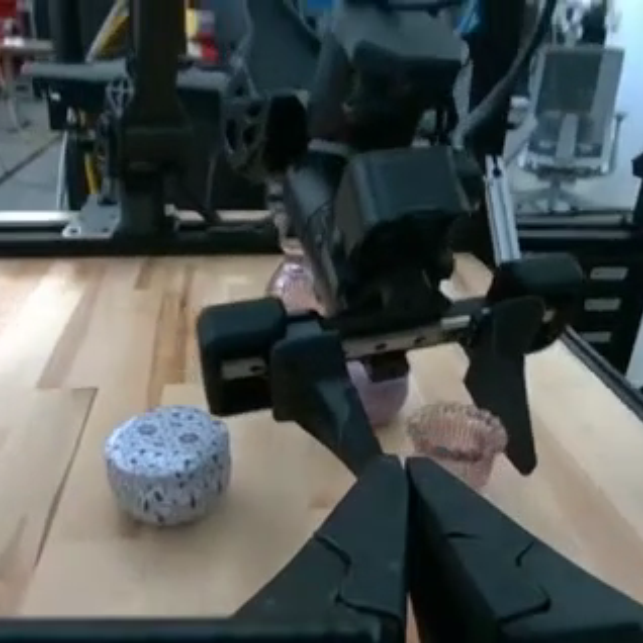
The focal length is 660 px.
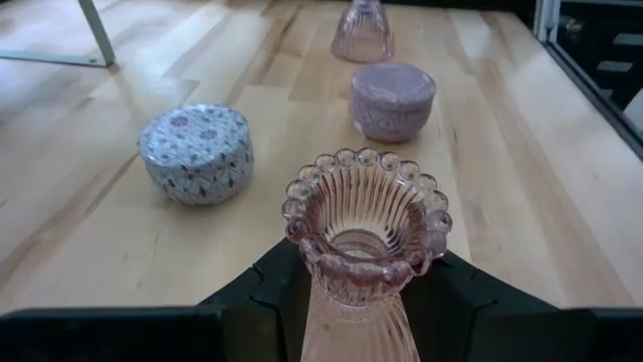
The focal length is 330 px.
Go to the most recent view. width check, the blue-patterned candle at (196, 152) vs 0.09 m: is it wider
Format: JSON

{"result": false}

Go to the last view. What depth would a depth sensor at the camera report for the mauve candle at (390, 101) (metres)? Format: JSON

{"result_m": 0.234}

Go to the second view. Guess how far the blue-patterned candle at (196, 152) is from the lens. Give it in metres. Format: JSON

{"result_m": 0.180}

